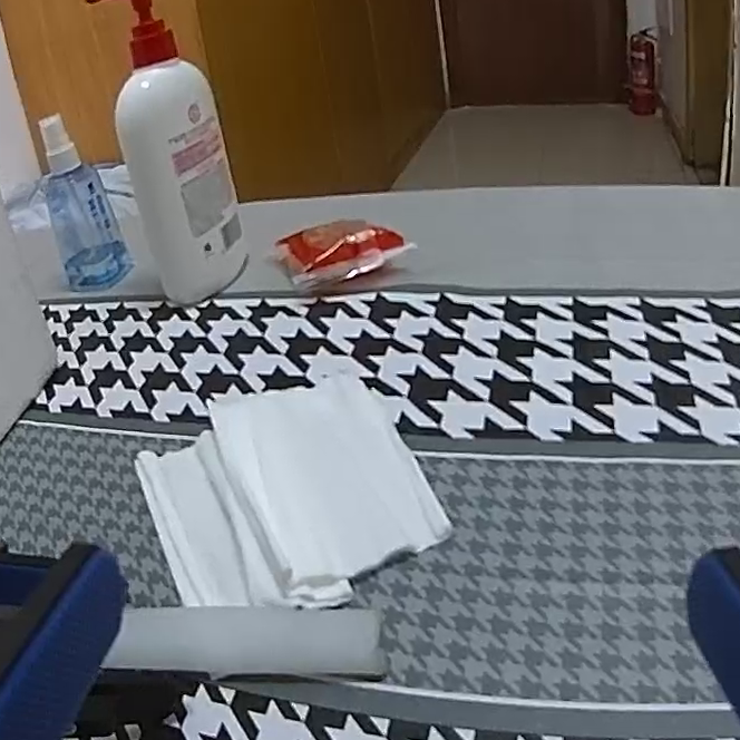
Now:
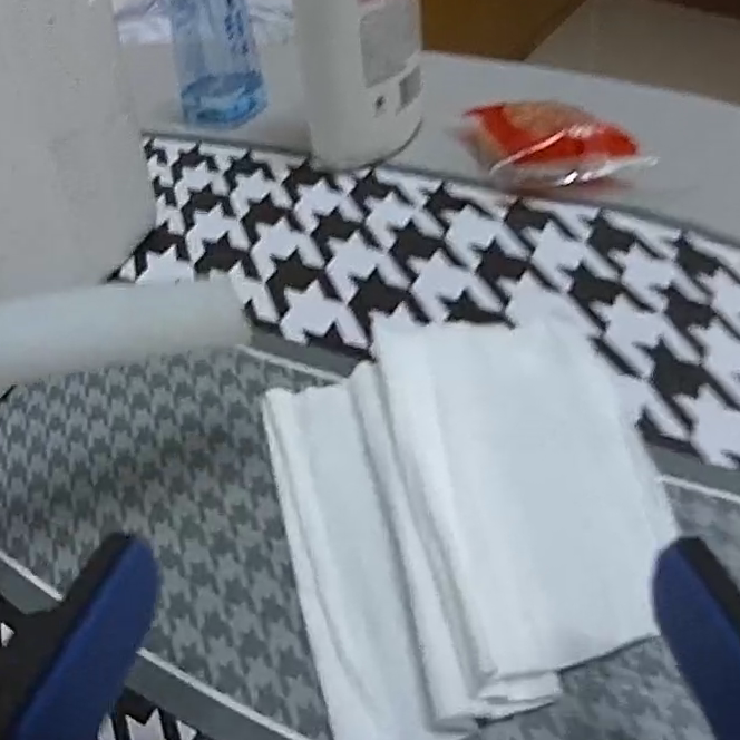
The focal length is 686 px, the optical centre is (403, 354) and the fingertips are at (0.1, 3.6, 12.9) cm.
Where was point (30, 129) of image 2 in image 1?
out of view
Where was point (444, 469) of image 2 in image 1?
[259, 481]
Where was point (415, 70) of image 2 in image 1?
[233, 218]
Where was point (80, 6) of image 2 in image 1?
out of view
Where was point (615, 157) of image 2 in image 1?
[385, 250]
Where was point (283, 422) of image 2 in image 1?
[151, 471]
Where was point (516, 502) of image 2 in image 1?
[305, 483]
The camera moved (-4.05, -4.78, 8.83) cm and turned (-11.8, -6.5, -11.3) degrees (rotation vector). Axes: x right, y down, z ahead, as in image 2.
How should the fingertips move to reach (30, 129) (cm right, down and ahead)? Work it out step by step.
Match in image 1: out of view, so can't triangulate
Estimated depth ≈ 20.0 cm
Right of the camera ≈ -12.7 cm
Down from the camera ≈ -7.7 cm
Offset = (right, down, depth) - fingertips = (-12.7, -7.7, 20.0) - (0.1, 3.6, 12.9) = (-12.8, -11.3, 7.1) cm
If I closed now, would that point be between the fingertips? no
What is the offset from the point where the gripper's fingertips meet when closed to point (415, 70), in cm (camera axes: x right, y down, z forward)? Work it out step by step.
Match in image 1: (233, 218)
Lens distortion: too large to triangulate
Estimated depth ≈ 31.6 cm
Right of the camera ≈ 0.6 cm
Down from the camera ≈ -13.9 cm
Offset = (right, down, depth) - fingertips = (0.6, -13.9, 31.6) - (0.1, 3.6, 12.9) = (0.5, -17.5, 18.7) cm
If I closed now, would that point be between the fingertips? no
